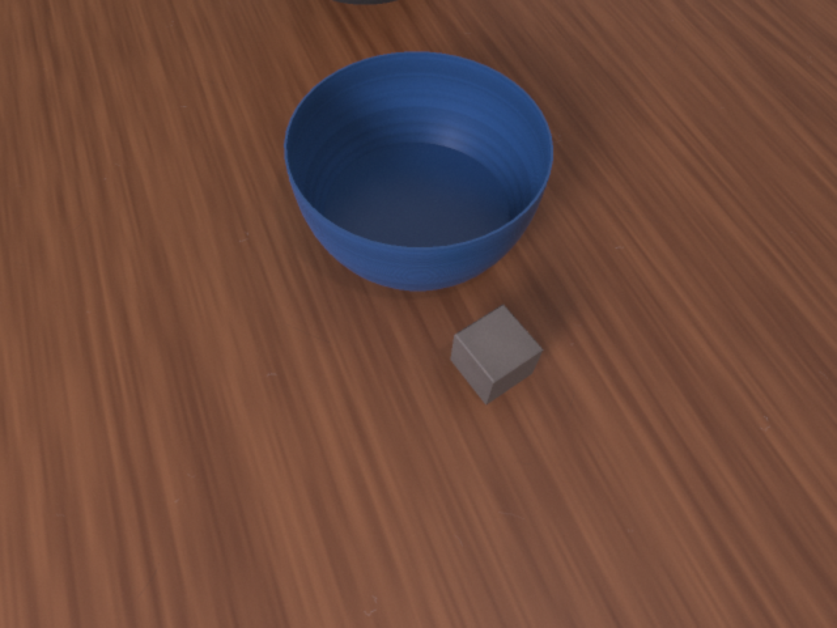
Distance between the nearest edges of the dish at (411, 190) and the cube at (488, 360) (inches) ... 0.8
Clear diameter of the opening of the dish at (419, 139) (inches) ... 4.5
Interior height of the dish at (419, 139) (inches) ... 1.9
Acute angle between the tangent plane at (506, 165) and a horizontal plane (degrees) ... 67
